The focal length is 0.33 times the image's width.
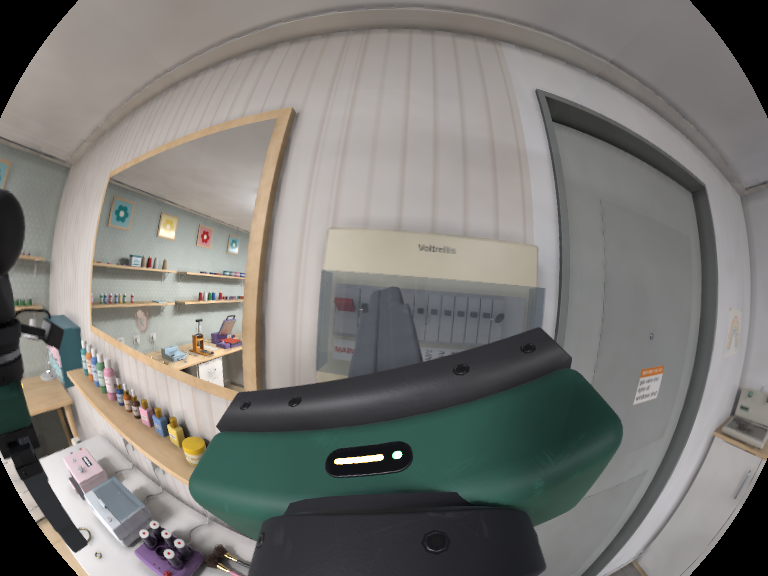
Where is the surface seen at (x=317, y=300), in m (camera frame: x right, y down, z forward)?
(-0.115, 0.022, 0.428)

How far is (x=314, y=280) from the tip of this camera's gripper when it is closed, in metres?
0.274

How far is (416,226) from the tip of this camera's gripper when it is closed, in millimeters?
263

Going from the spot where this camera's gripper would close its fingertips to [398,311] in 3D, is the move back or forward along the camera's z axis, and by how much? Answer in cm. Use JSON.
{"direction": "back", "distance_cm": 4.8}

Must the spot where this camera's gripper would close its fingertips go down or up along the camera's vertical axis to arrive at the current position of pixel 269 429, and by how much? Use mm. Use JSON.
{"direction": "down", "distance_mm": 30}

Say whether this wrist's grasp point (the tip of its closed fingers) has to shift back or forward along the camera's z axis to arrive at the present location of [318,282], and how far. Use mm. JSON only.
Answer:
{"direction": "forward", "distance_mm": 243}

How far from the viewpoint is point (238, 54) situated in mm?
461

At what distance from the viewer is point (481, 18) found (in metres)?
0.344

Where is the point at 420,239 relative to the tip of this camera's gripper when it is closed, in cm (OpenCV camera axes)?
(4.7, -7.8, 15.7)

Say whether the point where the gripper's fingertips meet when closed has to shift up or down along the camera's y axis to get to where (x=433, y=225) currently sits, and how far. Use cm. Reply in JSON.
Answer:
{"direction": "up", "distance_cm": 11.7}

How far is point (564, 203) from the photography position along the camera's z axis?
38.5cm

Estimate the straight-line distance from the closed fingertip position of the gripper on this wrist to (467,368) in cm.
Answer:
12.3

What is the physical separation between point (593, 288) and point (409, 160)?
50.3 cm

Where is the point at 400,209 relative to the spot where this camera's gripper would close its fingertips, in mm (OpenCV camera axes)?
(25, -146, 234)

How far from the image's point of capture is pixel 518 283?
330 mm

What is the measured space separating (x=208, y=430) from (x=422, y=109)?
87.5cm

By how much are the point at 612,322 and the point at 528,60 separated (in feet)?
2.357

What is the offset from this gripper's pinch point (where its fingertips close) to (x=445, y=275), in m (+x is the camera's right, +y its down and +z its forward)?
(0.081, -0.028, 0.154)

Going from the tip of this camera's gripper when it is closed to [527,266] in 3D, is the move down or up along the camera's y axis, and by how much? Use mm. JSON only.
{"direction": "up", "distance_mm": 43}

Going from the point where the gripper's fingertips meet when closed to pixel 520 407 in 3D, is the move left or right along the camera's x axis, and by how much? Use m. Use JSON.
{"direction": "right", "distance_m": 0.026}
